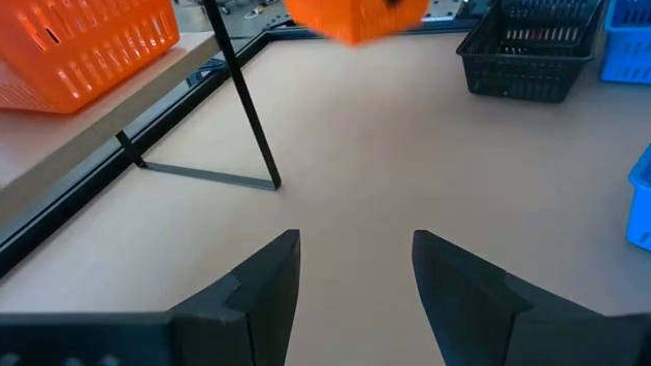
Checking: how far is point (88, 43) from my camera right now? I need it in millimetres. 172mm.
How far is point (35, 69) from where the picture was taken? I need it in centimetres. 15.5cm.
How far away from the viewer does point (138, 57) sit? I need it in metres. 0.198m.
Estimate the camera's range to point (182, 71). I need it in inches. 8.2in.
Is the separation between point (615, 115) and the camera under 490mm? Yes.
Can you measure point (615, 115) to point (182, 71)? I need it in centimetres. 35.6cm.
